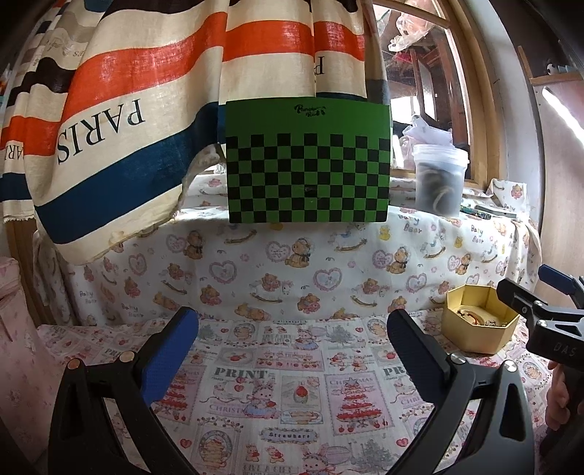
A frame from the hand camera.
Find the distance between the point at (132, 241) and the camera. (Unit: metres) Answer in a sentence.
The point at (132, 241) is at a depth of 0.255 m.
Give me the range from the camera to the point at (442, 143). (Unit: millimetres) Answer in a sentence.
Along the camera's viewing axis, the point at (442, 143) is 401 mm out.
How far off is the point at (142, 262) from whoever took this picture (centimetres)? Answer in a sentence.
The z-distance from the camera to the point at (142, 262) is 26.2 cm.
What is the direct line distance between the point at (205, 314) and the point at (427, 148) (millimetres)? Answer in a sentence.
As the crow flies, the point at (205, 314) to the point at (427, 148) is 397 mm.
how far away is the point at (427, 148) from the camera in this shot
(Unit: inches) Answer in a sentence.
From the viewpoint of this photo, the point at (427, 148) is 10.0 in away.
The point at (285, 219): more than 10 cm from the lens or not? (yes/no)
yes
